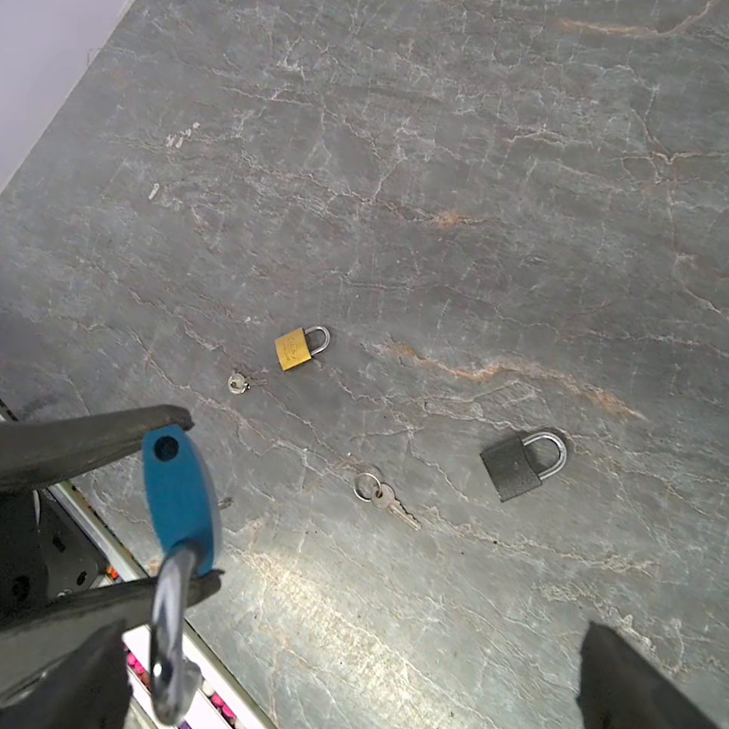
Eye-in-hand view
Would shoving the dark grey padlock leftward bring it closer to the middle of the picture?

Yes

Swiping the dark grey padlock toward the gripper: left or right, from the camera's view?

Left

